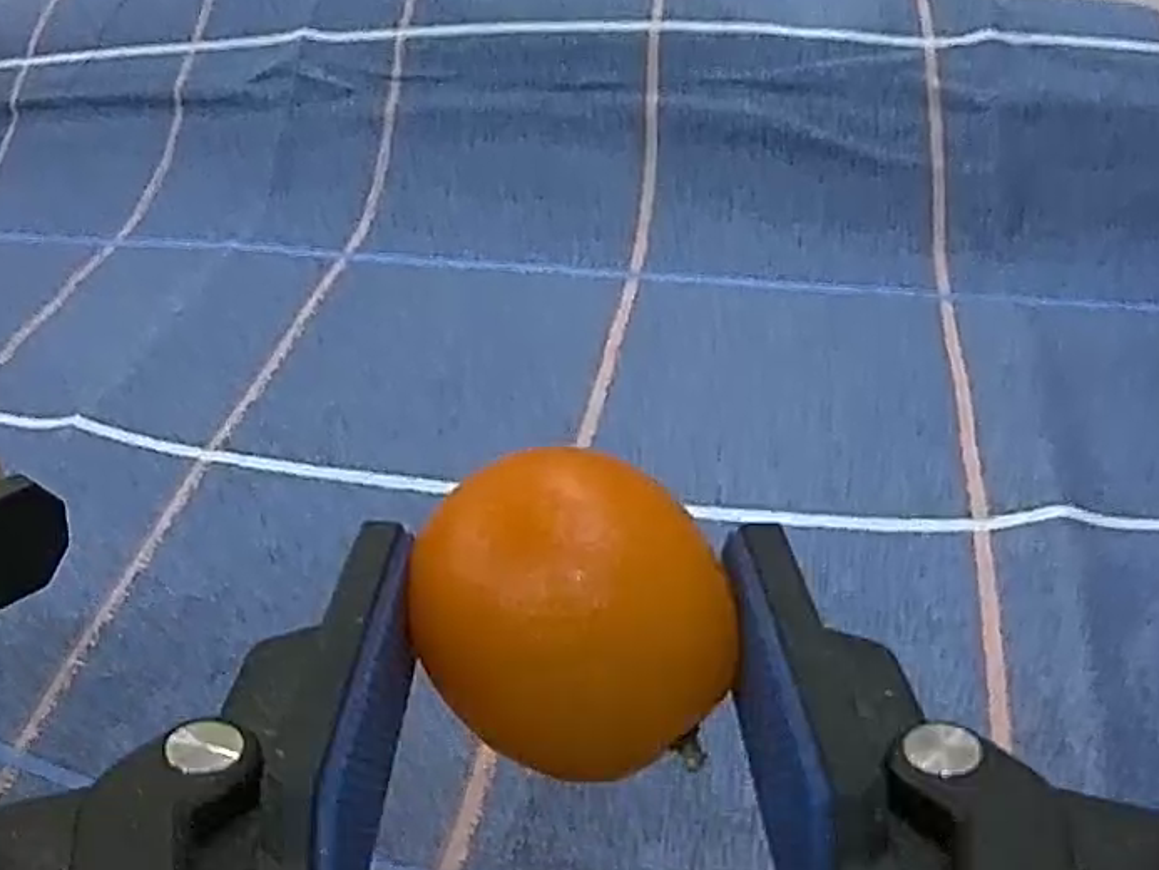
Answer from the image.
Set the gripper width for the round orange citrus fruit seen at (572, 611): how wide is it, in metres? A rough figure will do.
Just about 0.03 metres.
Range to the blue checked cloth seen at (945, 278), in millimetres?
Looks like 283 millimetres.
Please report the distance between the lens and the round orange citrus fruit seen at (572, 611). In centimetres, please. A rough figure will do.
Roughly 10 centimetres from the viewpoint.
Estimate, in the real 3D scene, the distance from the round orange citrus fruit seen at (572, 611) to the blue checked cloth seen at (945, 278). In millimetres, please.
Around 216 millimetres, point to point.
